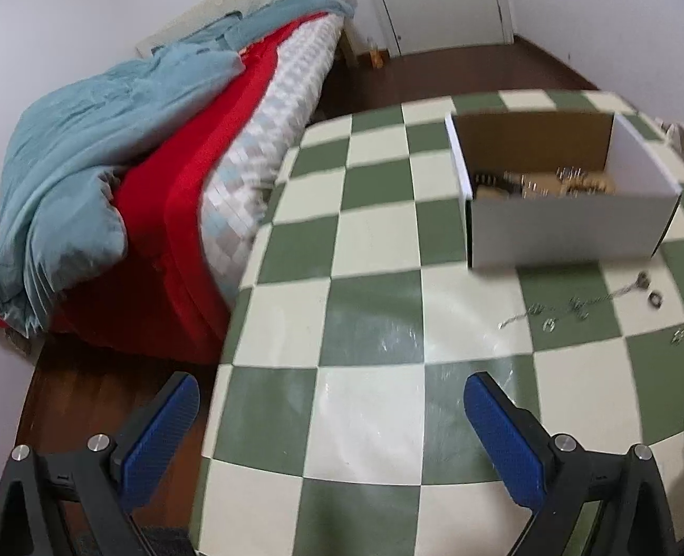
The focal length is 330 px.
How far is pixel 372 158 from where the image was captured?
368 millimetres

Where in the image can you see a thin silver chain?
(575, 303)

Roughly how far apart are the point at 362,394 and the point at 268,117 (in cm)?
53.0

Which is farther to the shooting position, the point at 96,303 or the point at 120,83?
the point at 120,83

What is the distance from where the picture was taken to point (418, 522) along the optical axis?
146 millimetres

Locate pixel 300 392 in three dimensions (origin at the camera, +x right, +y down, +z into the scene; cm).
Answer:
(-2.9, 8.2, 22.1)

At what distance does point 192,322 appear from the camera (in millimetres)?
463

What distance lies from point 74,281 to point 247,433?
15.59 inches

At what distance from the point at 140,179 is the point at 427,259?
0.484 m

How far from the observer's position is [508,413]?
3.25 inches

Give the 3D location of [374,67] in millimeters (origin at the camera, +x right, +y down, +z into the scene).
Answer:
(234, -1421, 1845)

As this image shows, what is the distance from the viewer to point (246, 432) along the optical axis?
213 millimetres

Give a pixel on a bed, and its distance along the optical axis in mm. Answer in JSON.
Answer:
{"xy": [159, 143], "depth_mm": 544}

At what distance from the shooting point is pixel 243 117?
1.732ft

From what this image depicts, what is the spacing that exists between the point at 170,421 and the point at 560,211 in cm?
23.4

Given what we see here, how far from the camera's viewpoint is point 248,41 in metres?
1.390

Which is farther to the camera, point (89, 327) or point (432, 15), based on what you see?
point (432, 15)

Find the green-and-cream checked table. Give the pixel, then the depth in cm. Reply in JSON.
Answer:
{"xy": [369, 354], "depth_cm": 22.5}

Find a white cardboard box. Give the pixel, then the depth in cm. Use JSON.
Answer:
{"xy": [559, 217], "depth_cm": 17.8}

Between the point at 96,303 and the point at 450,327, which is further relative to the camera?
the point at 96,303

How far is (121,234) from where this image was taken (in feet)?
1.227
